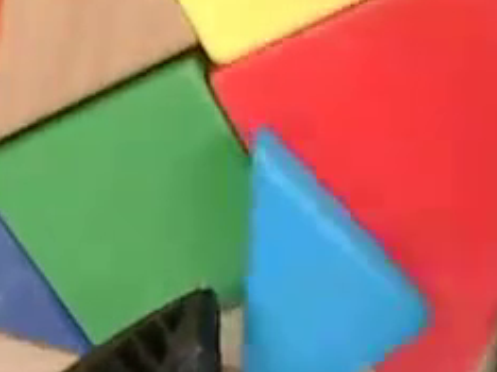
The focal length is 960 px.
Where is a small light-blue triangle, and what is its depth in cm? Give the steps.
Pixel: (315, 281)
Endpoints: (247, 287), (421, 296)
Apparent size = sqrt((421 - 247)^2 + (296 - 287)^2) = 174 px
Real size ≈ 2.5 cm
Distance = focal length * real size / apparent size = 960 * 2.5 / 174 = 13.8 cm
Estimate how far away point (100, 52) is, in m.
0.130
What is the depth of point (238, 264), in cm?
14.5
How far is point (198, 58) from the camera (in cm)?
13.1
